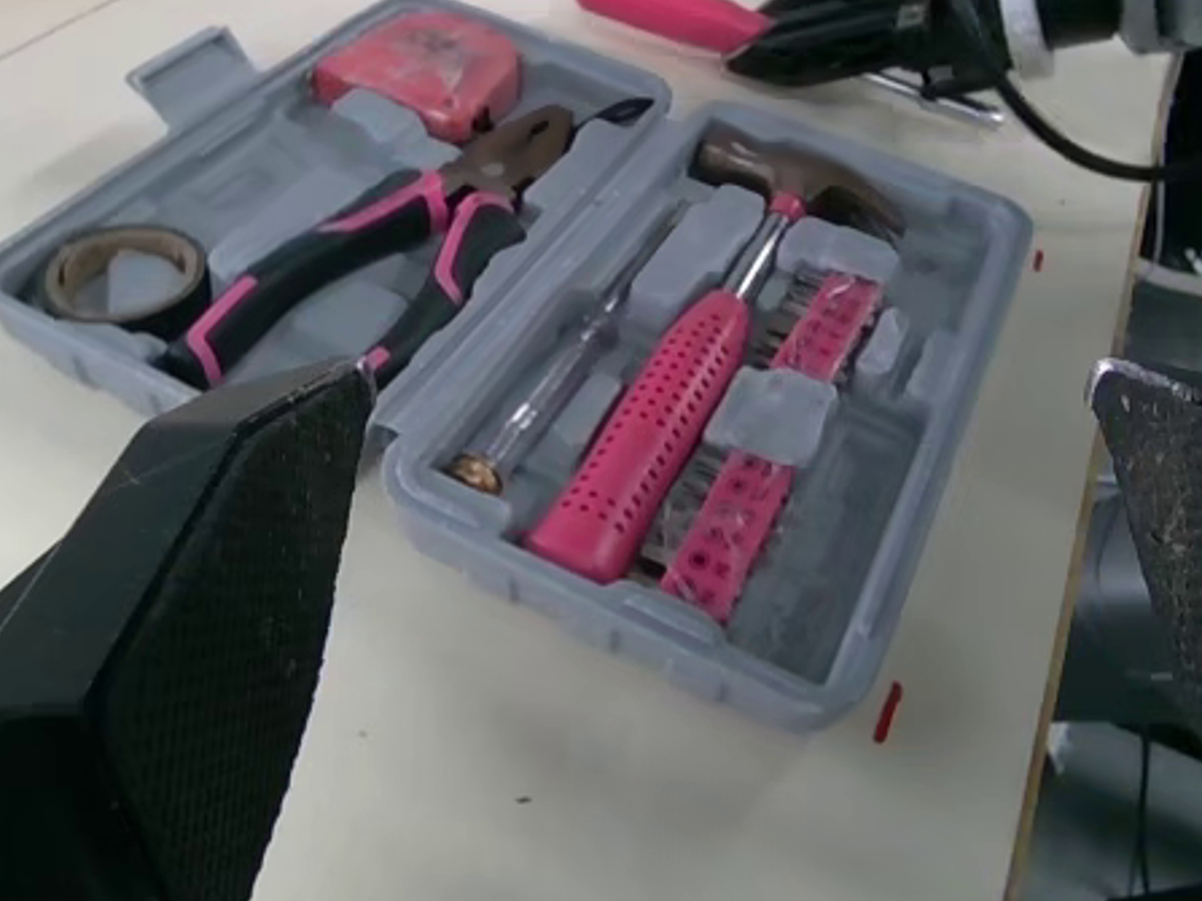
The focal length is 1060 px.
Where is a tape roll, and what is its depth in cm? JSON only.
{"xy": [82, 259], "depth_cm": 29.0}
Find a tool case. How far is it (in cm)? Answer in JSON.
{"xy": [254, 160], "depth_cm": 33.1}
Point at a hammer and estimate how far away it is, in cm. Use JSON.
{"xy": [595, 528], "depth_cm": 23.8}
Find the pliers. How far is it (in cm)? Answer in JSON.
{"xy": [463, 200], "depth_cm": 32.9}
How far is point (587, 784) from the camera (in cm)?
21.2
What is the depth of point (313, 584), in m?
0.085
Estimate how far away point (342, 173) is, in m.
0.330
